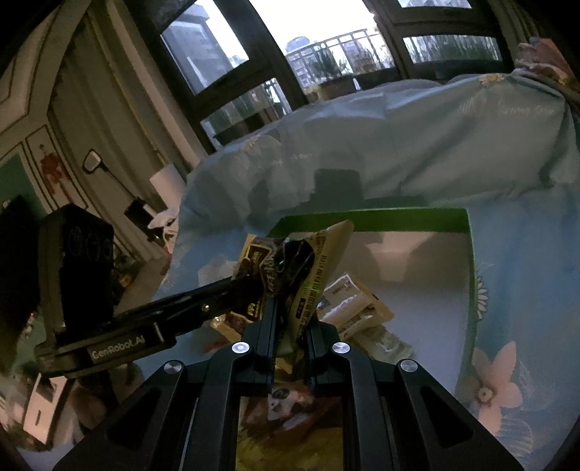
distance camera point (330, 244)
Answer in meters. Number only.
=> 0.099
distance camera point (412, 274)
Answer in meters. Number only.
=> 0.237
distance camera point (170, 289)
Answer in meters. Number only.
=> 0.474
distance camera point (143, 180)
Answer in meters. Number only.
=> 1.254
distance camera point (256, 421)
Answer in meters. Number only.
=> 0.161
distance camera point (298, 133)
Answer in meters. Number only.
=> 0.445
